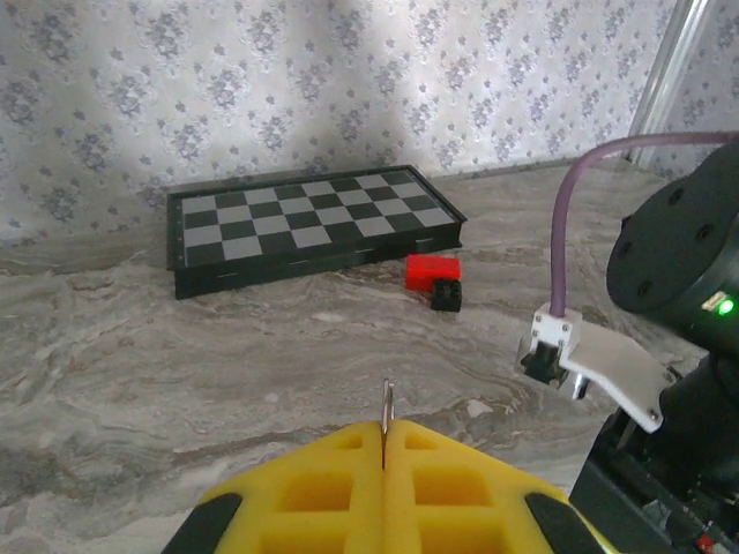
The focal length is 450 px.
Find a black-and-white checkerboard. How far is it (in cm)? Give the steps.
Pixel: (229, 225)
Edges: (181, 233), (432, 195)
Span in pixels = √((432 - 181)² + (233 - 195)²) = 254 px
Real span ≈ 32.5 cm
Distance from the camera = focal length × real span / span in pixels = 450 × 32.5 / 254 = 57.6 cm
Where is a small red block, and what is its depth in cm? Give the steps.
Pixel: (424, 270)
Edges: (406, 271), (459, 276)
Span in pixels = √((459 - 406)² + (276 - 271)²) = 53 px
Real span ≈ 5.9 cm
Distance from the camera = focal length × real span / span in pixels = 450 × 5.9 / 53 = 50.1 cm
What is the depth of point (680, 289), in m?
0.15
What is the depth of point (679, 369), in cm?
43.6
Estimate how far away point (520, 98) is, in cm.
76.3
